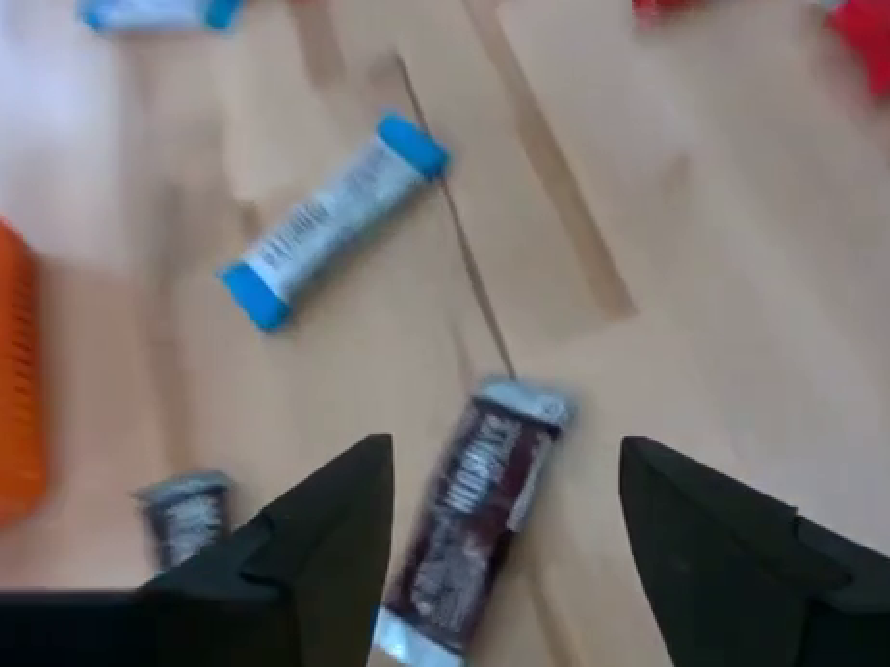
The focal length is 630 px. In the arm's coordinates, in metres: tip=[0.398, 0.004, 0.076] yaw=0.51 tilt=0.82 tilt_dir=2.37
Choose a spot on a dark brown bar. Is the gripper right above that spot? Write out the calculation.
Dark brown bar: pixel (471, 506)
Where the gripper would land: (573, 531)
Error right in the picture ≈ -0.028 m
Error up in the picture ≈ 0.007 m
Picture right, in the arm's axes = (cos(yaw), sin(yaw)) = (cos(0.51), sin(0.51)) = (0.873, 0.488)
Picture up, in the arm's axes = (-sin(yaw), cos(yaw)) = (-0.488, 0.873)
Move = error right × picture right + error up × picture up = -0.028 × (0.873, 0.488) + 0.007 × (-0.488, 0.873) = (-0.028, -0.008) m
New position = tip + move = (0.398, 0.004) + (-0.028, -0.008) = (0.370, -0.004) m
Length of the move = √((-0.028)² + (-0.008)²) = 0.029 m
Lined up (within 0.02 m)? 0.029 ≥ 0.02, so no
